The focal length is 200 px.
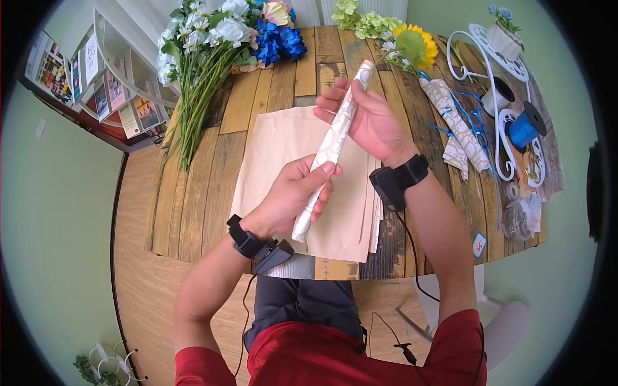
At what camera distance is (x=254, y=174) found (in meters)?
0.410

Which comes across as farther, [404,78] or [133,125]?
[133,125]

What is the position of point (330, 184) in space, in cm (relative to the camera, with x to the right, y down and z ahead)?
(4.3, -0.9, 27.5)

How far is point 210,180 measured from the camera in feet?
1.429

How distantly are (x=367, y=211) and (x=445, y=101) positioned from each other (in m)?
0.337

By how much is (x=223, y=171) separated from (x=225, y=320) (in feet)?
3.551

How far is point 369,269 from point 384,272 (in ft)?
0.095

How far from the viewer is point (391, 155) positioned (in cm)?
26.1

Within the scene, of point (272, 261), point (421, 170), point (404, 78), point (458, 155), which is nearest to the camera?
point (421, 170)

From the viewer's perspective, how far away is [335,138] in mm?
260

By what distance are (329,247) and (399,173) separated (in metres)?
0.177

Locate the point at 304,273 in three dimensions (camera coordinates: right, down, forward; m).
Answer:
(0.007, 0.152, 0.344)

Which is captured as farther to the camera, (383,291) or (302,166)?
(383,291)

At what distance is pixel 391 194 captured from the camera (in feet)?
0.866

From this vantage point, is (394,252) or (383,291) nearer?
(394,252)

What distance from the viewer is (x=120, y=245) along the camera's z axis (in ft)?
4.360

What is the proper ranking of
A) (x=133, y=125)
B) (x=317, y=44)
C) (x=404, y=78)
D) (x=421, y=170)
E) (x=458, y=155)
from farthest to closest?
(x=133, y=125)
(x=317, y=44)
(x=404, y=78)
(x=458, y=155)
(x=421, y=170)

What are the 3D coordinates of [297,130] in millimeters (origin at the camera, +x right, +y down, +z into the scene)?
(-7, -132, 414)

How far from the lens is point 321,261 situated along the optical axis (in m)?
0.343

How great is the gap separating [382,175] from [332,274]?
7.72 inches

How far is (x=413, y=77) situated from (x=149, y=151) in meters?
2.120

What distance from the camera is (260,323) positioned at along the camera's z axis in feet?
1.628

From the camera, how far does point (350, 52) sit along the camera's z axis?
47.0 cm
